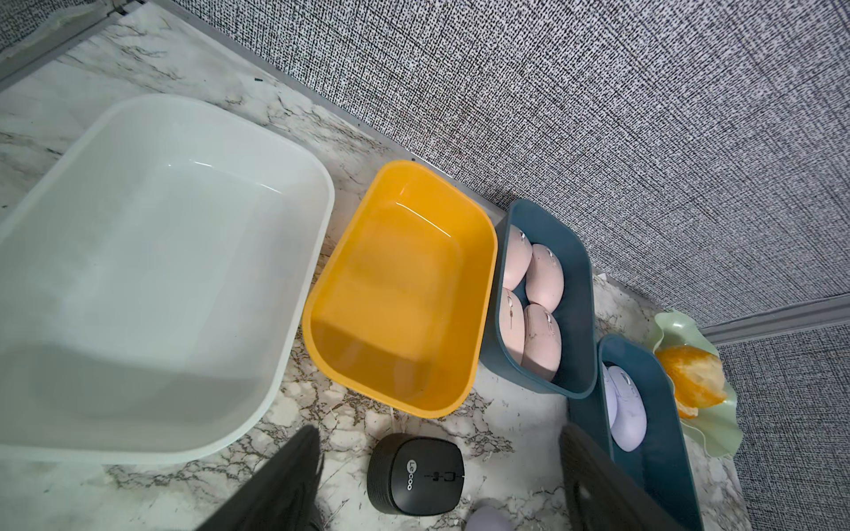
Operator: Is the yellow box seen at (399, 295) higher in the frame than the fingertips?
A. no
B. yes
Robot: B
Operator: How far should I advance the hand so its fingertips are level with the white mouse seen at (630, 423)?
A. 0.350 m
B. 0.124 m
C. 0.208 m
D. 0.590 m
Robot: C
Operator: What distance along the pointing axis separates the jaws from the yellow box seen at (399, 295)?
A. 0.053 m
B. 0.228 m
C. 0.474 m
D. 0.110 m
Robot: B
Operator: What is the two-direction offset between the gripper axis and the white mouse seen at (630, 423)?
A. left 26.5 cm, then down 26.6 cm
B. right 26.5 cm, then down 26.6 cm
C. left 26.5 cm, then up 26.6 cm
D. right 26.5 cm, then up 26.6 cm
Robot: B
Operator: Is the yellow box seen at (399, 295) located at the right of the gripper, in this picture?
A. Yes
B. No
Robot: B
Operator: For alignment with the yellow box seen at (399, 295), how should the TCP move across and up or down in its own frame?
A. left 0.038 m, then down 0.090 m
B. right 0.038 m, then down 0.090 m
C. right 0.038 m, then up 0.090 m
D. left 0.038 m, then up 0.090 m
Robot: A
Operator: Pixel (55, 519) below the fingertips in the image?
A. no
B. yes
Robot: B
